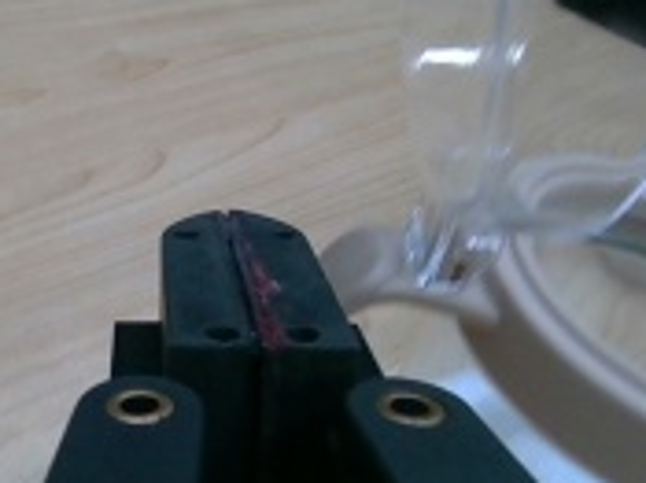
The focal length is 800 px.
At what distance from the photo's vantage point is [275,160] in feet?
1.07

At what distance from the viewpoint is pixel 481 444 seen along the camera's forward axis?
2.80 inches

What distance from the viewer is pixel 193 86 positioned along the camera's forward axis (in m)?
0.35

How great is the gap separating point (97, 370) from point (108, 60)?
181 millimetres

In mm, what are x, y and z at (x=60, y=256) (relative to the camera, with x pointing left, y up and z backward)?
(85, -5, -250)

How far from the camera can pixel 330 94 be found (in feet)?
1.25

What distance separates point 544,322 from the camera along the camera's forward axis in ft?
0.46

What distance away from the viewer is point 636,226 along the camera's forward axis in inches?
7.44

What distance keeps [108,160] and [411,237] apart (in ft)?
0.59

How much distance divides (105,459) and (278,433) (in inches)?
0.93

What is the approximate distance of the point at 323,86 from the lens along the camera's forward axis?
387mm

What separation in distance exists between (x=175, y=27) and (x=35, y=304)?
206 mm

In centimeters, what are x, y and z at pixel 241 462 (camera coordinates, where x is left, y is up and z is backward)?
(0.9, -2.3, -8.3)

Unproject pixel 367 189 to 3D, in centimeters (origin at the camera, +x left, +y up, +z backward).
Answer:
(-1.6, 2.0, -32.9)

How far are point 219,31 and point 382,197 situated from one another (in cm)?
13.8

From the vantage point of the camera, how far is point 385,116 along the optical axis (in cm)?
38.2

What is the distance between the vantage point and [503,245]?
0.14 m

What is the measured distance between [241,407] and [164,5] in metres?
0.36
